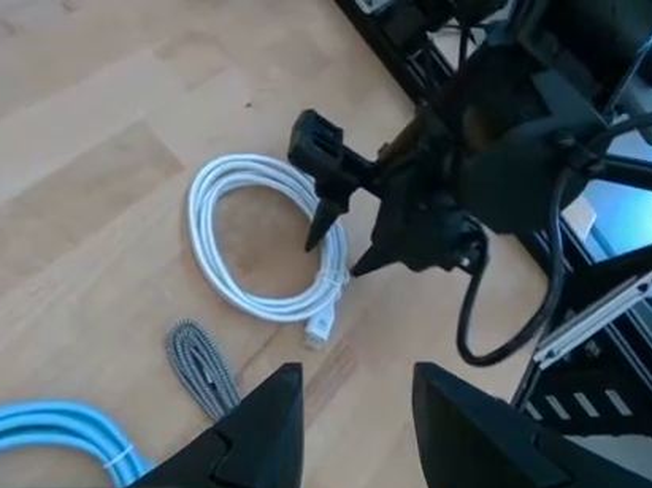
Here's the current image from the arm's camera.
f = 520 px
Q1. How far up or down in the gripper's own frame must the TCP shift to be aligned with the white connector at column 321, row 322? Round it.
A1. 0.11 meters down

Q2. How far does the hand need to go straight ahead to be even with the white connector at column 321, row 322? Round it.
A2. Approximately 0.29 meters

